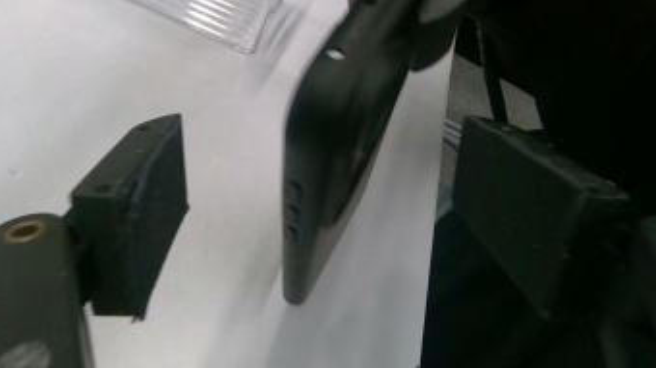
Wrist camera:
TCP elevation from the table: 14.0 cm
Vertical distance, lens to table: 22.8 cm
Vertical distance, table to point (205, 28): 0.0 cm
